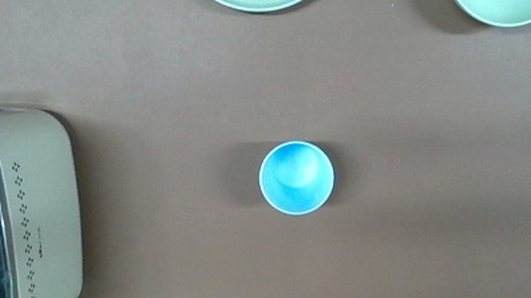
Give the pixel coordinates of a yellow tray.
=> no yellow tray in view
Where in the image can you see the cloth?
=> not in view
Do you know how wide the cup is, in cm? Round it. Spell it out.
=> nine centimetres
